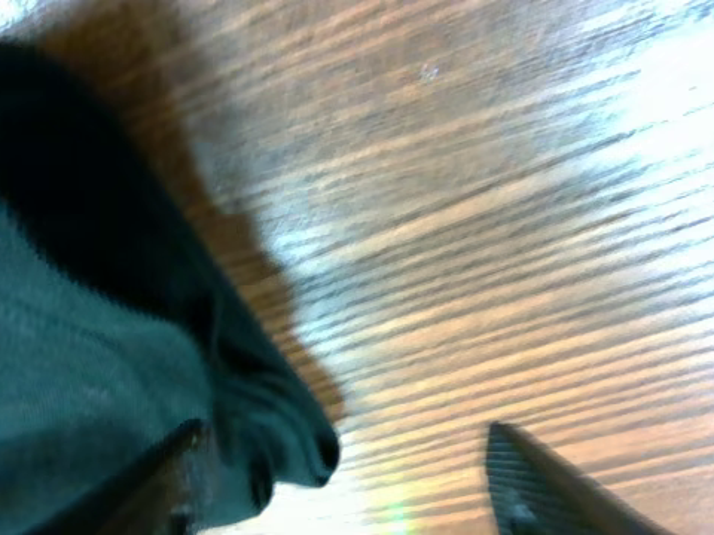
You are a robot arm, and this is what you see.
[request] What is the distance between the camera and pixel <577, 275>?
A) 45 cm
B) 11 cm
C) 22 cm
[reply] B)
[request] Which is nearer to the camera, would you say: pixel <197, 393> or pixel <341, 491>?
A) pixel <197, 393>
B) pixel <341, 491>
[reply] A)
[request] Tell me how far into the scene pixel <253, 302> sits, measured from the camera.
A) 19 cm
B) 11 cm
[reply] B)
